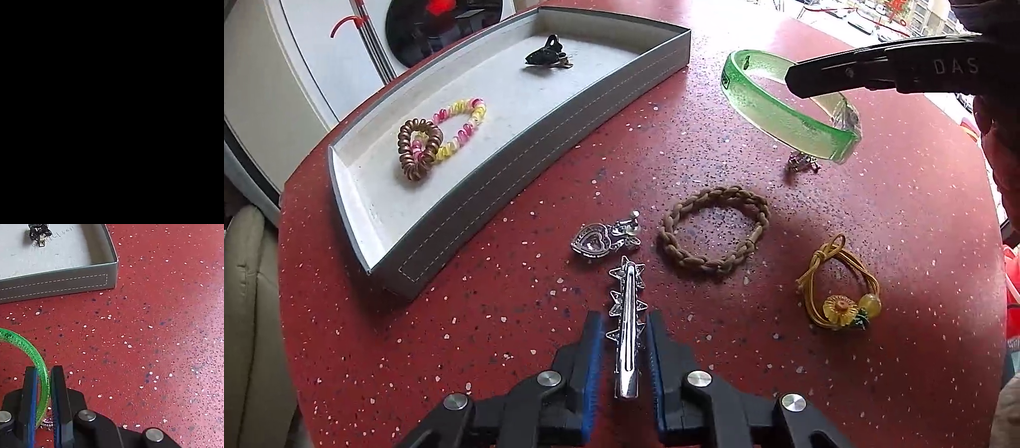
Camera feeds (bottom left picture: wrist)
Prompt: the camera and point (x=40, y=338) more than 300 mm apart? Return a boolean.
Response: false

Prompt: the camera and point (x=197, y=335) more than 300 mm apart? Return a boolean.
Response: false

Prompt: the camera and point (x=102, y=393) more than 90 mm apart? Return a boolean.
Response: true

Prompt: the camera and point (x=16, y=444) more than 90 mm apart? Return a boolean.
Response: false

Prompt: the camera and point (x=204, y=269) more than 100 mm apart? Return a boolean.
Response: true

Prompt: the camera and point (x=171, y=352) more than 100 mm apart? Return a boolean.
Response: true

